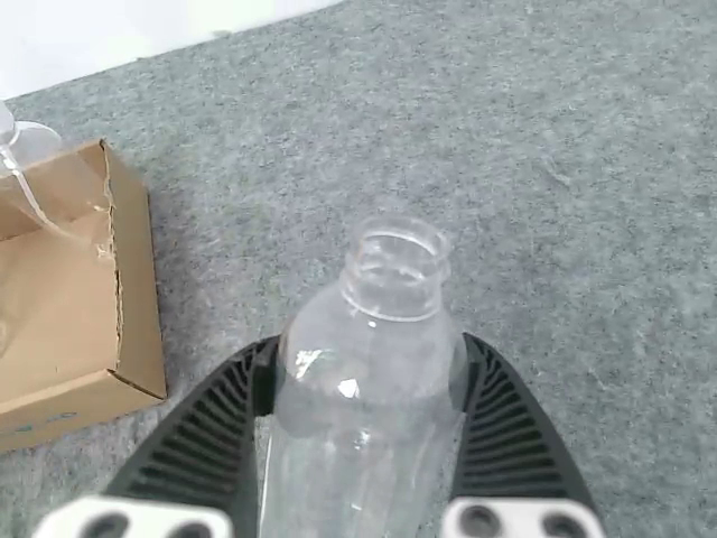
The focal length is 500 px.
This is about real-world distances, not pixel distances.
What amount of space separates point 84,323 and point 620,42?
1.381 ft

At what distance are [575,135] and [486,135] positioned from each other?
0.057 m

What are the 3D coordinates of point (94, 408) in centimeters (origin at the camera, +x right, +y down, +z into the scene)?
(-13.9, 7.0, 25.6)

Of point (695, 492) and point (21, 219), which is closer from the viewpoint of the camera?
point (695, 492)

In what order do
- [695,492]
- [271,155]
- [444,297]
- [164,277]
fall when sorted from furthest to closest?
[271,155] → [164,277] → [444,297] → [695,492]

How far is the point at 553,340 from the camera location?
0.879ft

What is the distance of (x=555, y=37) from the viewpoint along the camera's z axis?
0.390 m

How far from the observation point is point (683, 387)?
0.810ft

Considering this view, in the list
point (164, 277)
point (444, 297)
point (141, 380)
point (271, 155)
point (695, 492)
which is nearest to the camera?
point (695, 492)

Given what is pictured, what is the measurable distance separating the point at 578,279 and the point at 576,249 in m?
0.020

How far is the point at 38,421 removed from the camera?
0.253 m

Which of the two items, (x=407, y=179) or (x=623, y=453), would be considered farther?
(x=407, y=179)

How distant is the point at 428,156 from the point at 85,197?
0.220m

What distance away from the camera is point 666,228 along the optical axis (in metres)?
0.293

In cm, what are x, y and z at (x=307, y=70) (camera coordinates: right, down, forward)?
(-5.0, -16.3, 41.4)

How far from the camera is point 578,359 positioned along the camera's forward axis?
0.261m

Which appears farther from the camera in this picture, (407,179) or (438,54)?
(438,54)

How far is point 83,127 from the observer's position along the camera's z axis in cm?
41.8

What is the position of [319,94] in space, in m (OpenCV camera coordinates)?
(-0.039, -0.137, 0.397)

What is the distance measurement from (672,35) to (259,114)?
12.42 inches

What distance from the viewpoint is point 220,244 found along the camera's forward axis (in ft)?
1.096

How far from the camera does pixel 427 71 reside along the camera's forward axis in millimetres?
393

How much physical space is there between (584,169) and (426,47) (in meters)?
0.169
